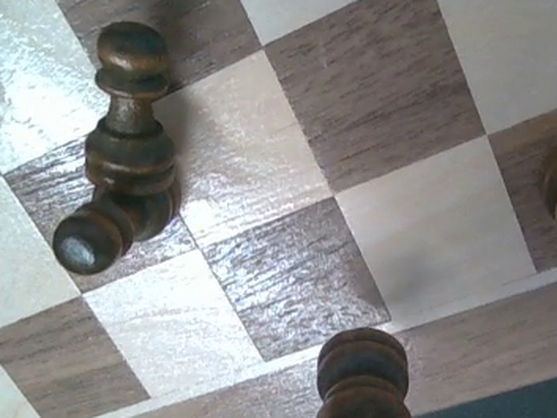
What distance is point (100, 256) from the camera at?
roughly 10.4 cm
From this vantage point, how far off is point (166, 256)?
roughly 13.2 cm
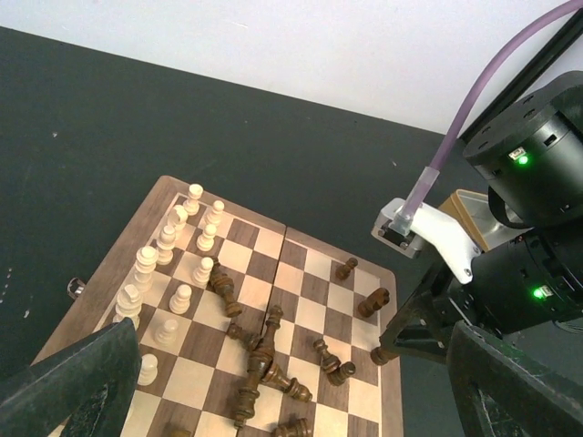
What distance is point (405, 417) from the camera at?
roughly 34.0 cm
From this vantage point, how far off is point (438, 109)?
roughly 83.4 cm
